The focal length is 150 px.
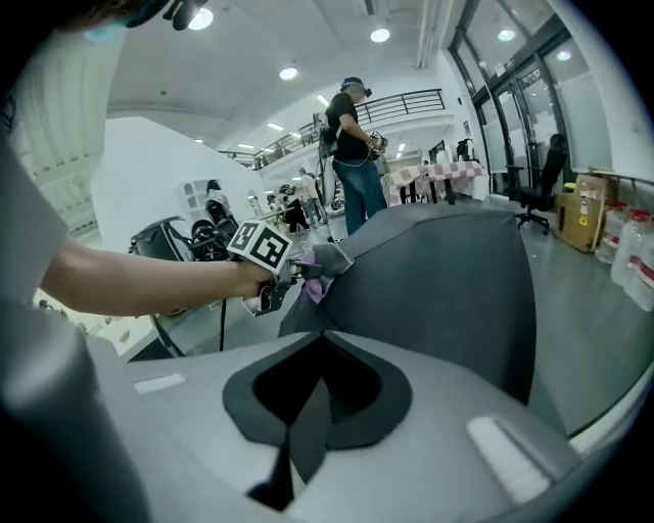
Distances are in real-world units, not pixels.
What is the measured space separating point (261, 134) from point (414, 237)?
26.836 feet

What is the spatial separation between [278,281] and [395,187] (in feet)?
3.548

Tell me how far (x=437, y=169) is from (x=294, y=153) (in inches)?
217.11

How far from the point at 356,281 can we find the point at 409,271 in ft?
0.349

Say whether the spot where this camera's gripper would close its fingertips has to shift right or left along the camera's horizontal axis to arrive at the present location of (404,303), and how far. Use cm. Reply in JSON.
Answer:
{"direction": "right", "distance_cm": 12.0}

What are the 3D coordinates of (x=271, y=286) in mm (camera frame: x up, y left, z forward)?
(-54, 92, 263)

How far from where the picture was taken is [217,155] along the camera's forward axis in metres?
3.043

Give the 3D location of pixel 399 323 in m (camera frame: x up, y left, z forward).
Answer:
(-0.090, -0.100, 0.184)

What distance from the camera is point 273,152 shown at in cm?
555.8

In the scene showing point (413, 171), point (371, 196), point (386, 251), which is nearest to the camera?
point (386, 251)

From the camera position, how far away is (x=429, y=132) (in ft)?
12.149

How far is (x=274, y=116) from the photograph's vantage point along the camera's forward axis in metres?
4.965

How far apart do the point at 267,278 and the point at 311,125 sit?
6.592 m

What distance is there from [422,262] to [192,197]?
3.779 m

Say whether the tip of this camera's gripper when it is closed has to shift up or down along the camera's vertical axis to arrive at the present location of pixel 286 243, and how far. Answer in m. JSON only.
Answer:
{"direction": "up", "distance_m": 0.074}

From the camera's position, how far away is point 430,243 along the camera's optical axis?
227 mm

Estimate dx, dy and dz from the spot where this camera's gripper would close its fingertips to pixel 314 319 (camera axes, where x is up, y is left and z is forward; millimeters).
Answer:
(-86, 13, 218)

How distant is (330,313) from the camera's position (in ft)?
0.965

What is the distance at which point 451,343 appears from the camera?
0.134 metres

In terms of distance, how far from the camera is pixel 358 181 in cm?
120.2

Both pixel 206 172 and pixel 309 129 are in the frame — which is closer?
pixel 206 172

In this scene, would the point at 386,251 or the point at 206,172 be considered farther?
the point at 206,172

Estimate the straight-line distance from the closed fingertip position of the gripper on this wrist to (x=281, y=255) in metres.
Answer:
0.167

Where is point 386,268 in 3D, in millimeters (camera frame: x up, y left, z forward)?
(-22, -112, 262)

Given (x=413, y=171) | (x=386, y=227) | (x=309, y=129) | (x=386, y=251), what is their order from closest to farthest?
(x=386, y=251) < (x=386, y=227) < (x=413, y=171) < (x=309, y=129)

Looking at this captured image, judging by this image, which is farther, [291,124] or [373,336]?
[291,124]

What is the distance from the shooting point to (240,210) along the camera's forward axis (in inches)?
144.32
